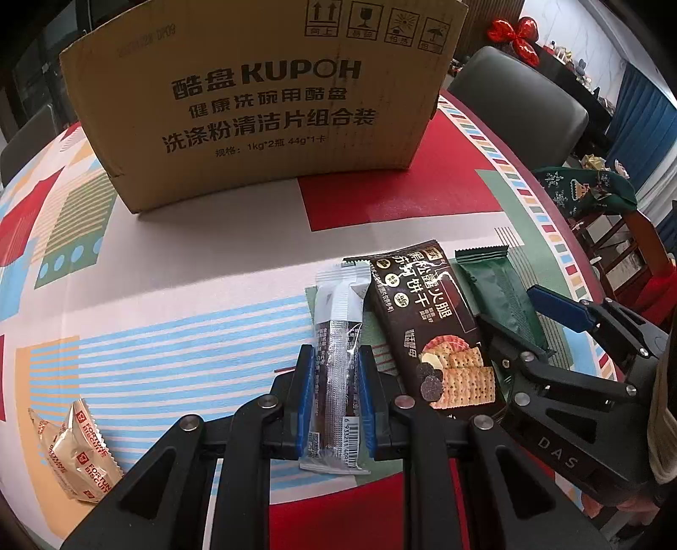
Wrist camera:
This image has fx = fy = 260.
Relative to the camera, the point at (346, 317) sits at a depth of 11.9 cm.
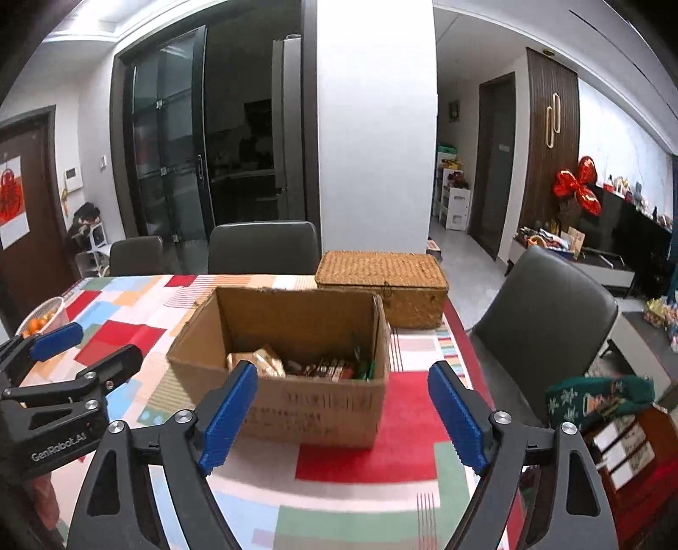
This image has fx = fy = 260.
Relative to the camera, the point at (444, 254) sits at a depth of 263.0 cm.
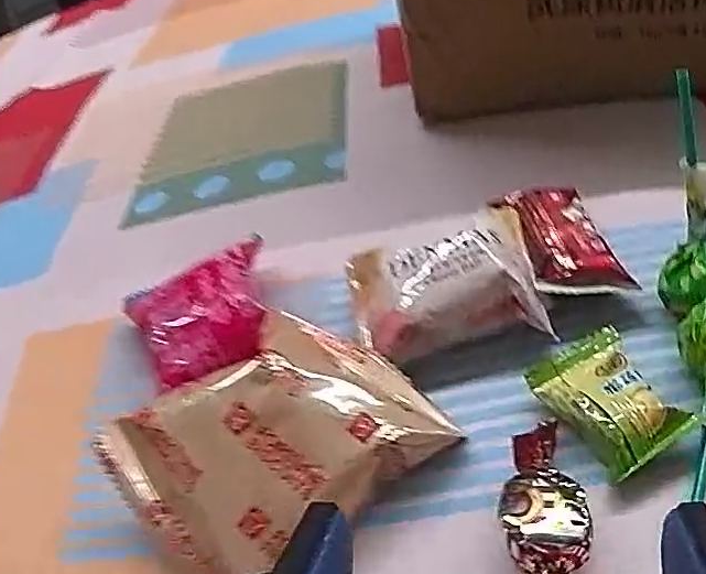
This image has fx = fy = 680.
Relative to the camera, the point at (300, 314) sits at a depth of 23.1 cm.
